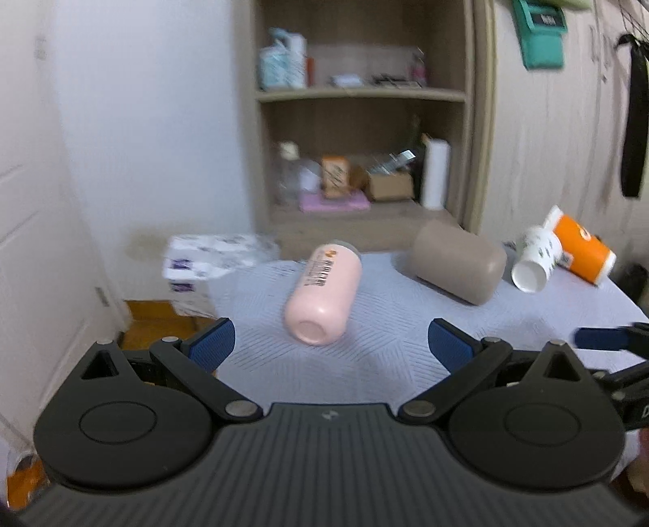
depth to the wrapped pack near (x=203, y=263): 81.0 cm.
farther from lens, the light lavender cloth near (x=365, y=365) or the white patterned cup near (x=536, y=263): The white patterned cup.
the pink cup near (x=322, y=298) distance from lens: 27.1 cm.
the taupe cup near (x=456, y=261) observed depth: 31.6 cm.
